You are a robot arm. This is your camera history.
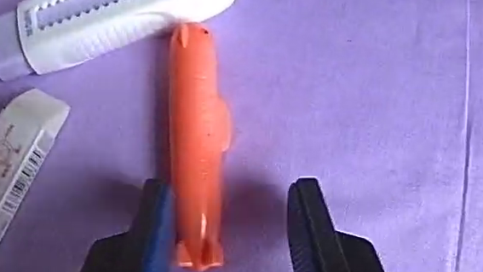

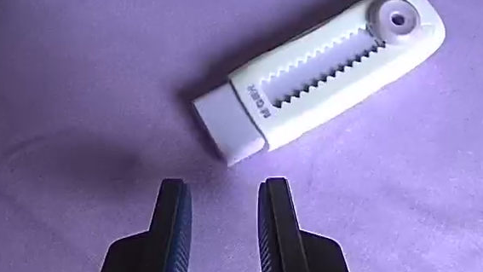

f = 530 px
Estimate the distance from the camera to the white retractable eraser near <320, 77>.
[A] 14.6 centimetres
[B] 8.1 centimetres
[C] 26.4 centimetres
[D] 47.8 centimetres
[A]
